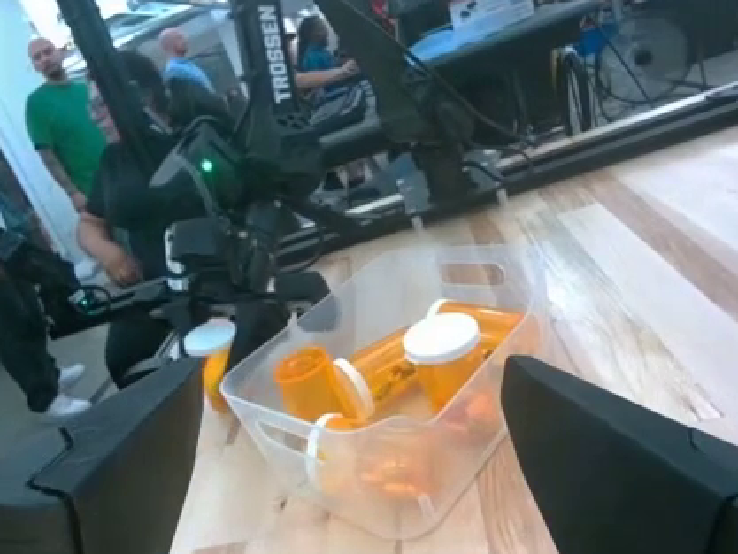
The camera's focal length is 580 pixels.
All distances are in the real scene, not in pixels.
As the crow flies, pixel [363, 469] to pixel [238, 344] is 194 mm.
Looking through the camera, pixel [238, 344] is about 448 mm away.
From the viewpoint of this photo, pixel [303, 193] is 547 mm away.
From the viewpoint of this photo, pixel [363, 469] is 288 mm away.
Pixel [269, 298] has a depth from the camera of 460 mm.
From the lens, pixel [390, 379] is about 392 mm away.
